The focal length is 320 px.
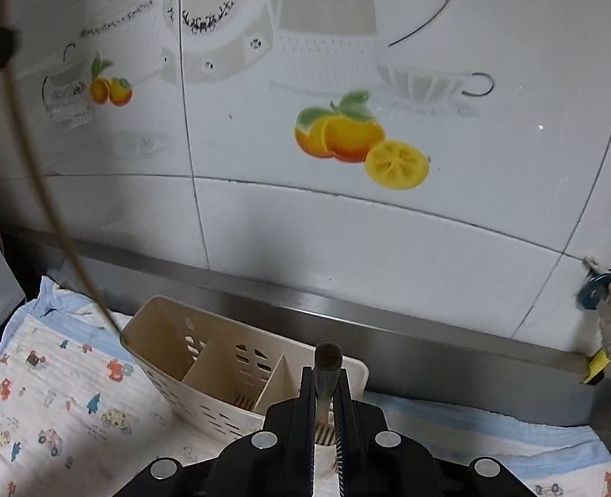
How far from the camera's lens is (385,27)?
17.0cm

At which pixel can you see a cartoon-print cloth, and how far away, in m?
(58, 423), 0.277 m

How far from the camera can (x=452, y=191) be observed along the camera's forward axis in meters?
0.22

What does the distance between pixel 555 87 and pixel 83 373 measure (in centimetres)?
57.8

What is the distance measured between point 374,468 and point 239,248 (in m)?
0.27

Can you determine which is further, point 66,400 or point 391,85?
point 66,400

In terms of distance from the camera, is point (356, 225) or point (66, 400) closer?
point (356, 225)

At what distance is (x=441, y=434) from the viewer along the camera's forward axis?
29.4 cm

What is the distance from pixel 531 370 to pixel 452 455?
0.13 m

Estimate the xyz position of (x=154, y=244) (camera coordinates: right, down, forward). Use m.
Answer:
(-0.179, -0.010, 0.355)

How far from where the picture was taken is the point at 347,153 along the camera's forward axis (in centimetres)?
23.1

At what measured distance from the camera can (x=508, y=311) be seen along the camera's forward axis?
0.844 ft

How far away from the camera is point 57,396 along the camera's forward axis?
308 millimetres

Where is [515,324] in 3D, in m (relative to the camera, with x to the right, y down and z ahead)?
(0.205, 0.067, 0.262)

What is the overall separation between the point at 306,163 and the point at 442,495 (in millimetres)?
232

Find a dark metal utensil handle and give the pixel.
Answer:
(327, 365)

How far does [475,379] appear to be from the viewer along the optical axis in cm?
28.4

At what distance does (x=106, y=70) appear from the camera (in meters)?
0.24

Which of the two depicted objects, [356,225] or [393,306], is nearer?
[356,225]
